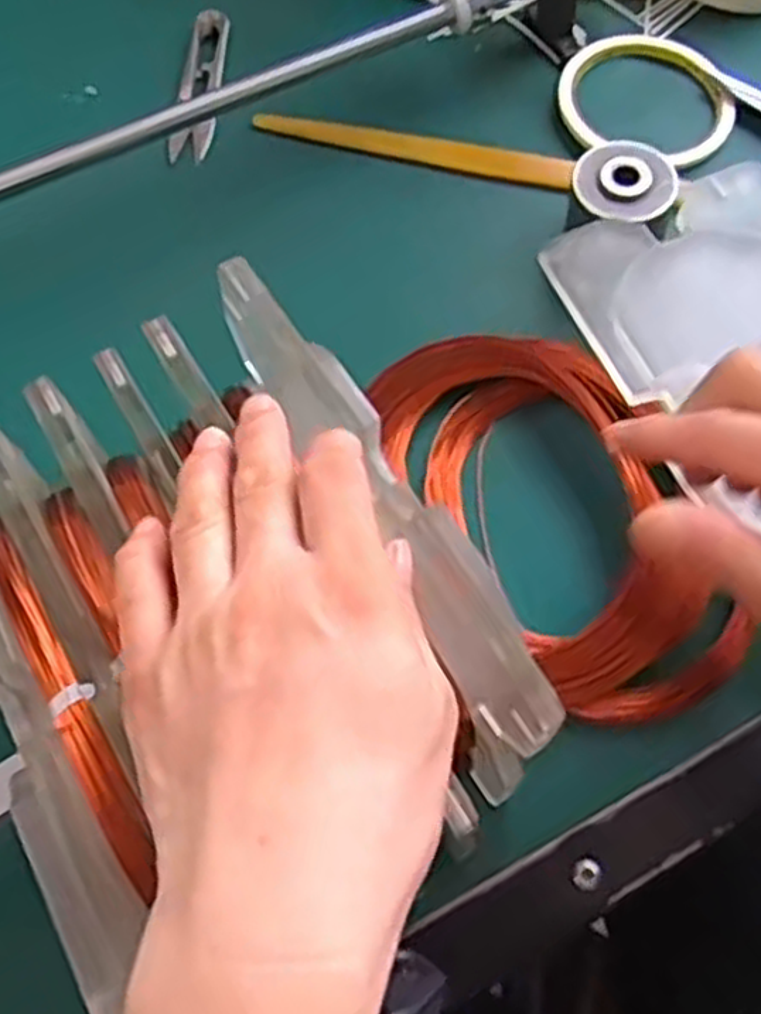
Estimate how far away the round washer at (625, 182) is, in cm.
44.4
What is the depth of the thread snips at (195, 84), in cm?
52.5
